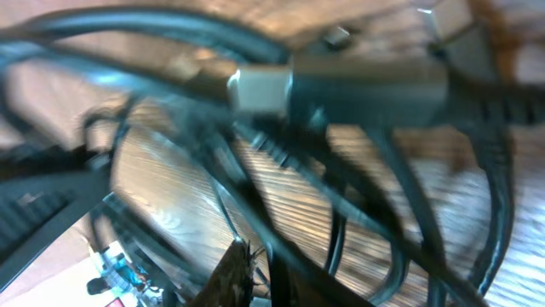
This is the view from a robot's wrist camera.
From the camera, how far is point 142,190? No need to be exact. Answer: 422 millimeters.
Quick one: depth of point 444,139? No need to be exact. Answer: 81 millimeters.
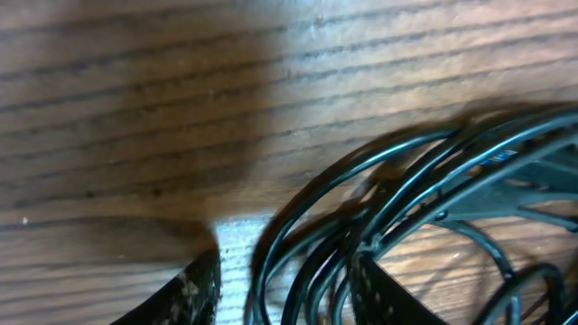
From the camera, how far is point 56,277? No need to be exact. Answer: 87 millimeters.
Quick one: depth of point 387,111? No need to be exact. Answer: 89 millimeters.
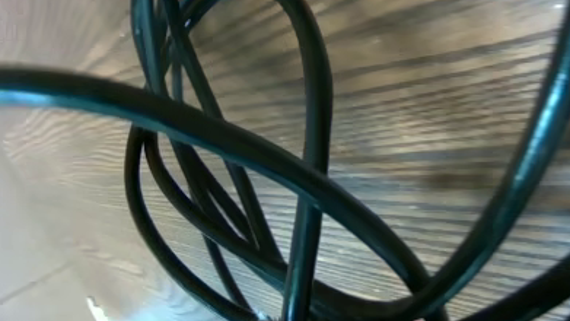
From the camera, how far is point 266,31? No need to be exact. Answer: 143 millimeters.
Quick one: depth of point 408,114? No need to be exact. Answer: 116 millimeters.
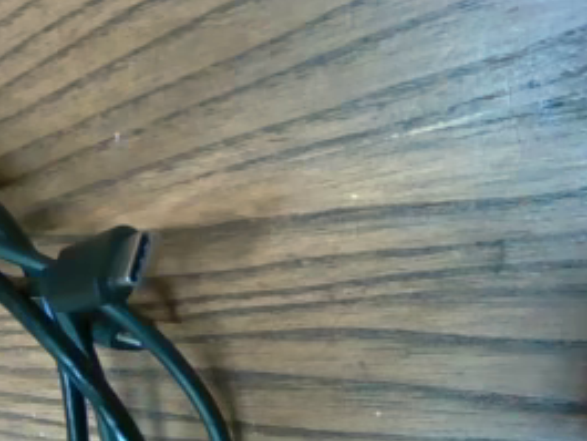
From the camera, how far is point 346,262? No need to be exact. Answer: 130 millimeters.
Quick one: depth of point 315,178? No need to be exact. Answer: 130 millimeters.
